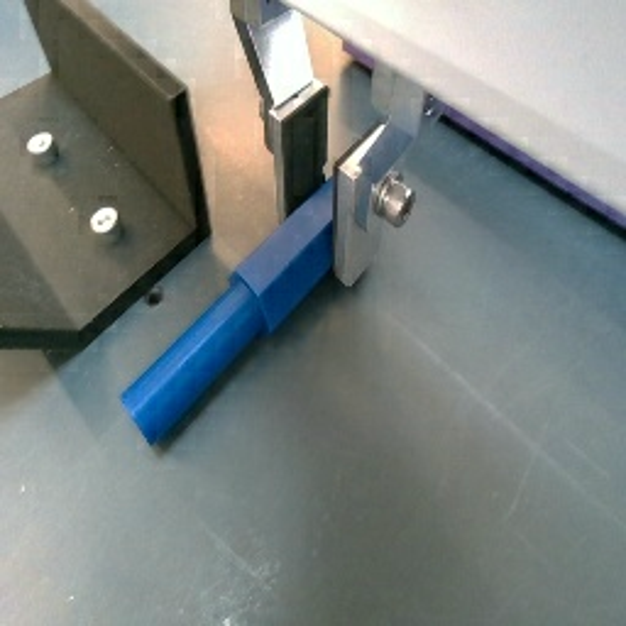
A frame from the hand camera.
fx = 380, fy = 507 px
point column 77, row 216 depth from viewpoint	0.151 m.
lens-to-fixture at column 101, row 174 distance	0.161 m.
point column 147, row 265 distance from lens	0.142 m.
